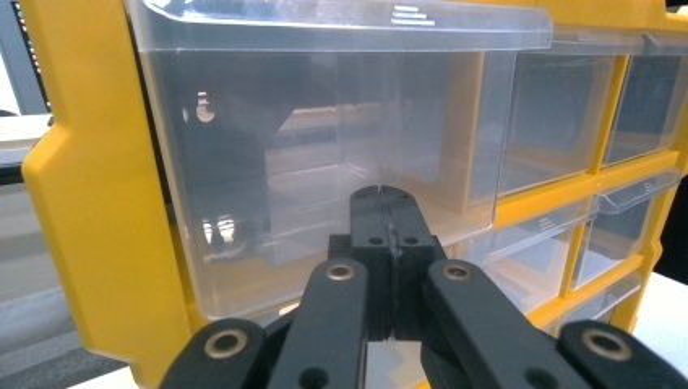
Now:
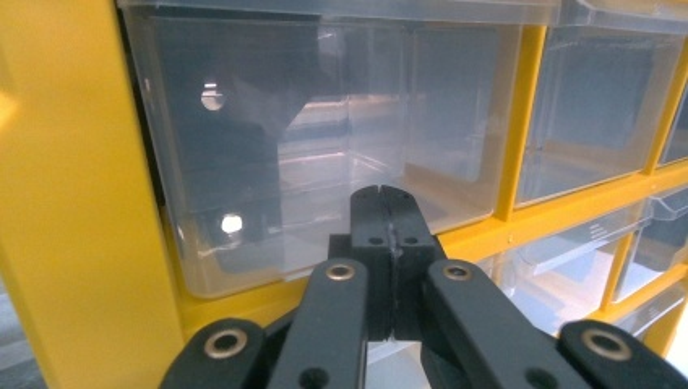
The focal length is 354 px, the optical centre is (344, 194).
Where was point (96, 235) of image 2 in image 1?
[122, 229]
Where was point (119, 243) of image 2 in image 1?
[139, 235]
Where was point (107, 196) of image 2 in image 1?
[131, 200]
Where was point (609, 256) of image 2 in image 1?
[565, 245]
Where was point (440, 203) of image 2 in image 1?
hidden
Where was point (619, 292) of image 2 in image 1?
[576, 280]
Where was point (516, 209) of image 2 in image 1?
[473, 206]
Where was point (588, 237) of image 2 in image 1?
[538, 229]
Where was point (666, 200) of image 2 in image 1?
[610, 196]
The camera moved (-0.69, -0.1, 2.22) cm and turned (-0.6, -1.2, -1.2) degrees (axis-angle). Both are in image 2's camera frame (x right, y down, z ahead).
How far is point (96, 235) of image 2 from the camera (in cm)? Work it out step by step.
Same point in image 1: (122, 229)
Lens distortion: small
With the camera's turn undone = (122, 229) rotated by (0.6, 1.2, 1.2) degrees = (132, 220)
Shift in x = 132 - 96 = 36 px
Pixels from centre = 132 - 344 = -212 px
Depth = (focal length · move right - pixels from centre · move ahead) / shift = (354 · (-0.69) - (-212) · 2.22) / 36 = (-244.26 - (-470.64)) / 36 = 226.38 / 36 = 6.3 cm
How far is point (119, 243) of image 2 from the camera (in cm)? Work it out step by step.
Same point in image 1: (139, 235)
Lens distortion: small
With the camera's turn undone = (139, 235) rotated by (0.6, 1.2, 1.2) degrees = (148, 227)
Shift in x = 148 - 119 = 29 px
Pixels from centre = 148 - 344 = -196 px
Depth = (focal length · move right - pixels from centre · move ahead) / shift = (354 · (-0.69) - (-196) · 2.22) / 29 = (-244.26 - (-435.12)) / 29 = 190.86 / 29 = 6.6 cm
